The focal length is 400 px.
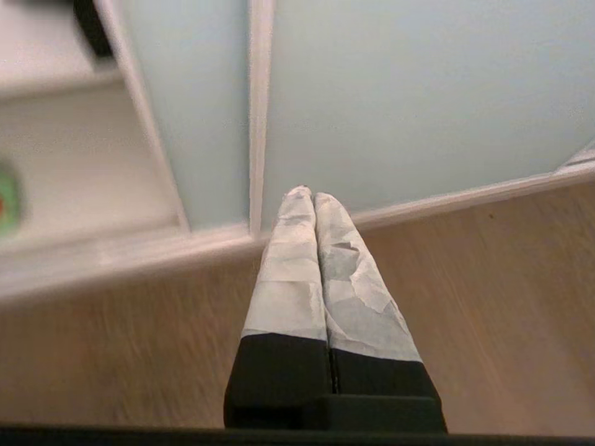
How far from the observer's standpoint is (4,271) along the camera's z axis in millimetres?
869

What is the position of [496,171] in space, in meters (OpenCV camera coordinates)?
(0.490, -0.126, 1.009)

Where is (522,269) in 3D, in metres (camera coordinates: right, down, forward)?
(0.611, 0.128, 1.116)

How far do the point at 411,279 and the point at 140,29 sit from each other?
0.867 metres

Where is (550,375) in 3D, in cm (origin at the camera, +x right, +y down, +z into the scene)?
(60.7, 36.7, 98.4)

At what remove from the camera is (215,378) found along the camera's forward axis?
886 millimetres

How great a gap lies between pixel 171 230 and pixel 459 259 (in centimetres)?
76.7

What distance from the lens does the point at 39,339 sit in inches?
34.70

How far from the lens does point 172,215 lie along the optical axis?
0.969 metres

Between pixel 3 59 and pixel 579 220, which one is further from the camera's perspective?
pixel 579 220

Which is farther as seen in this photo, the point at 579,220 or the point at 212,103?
the point at 579,220

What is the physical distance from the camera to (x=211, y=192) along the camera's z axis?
0.754 meters

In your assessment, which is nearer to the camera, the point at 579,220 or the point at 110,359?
the point at 110,359

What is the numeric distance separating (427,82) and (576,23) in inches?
8.77

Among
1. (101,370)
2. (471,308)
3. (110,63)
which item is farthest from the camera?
(471,308)

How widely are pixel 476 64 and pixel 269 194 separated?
399 mm

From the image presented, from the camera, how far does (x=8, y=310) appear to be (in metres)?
0.888

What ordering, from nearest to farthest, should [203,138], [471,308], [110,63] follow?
[110,63], [203,138], [471,308]

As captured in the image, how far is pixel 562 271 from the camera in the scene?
111.5 cm

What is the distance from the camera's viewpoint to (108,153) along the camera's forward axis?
1.034 m

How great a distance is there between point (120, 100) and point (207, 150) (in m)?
0.641

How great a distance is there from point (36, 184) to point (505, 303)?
124.5cm

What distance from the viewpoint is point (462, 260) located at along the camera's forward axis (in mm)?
1108
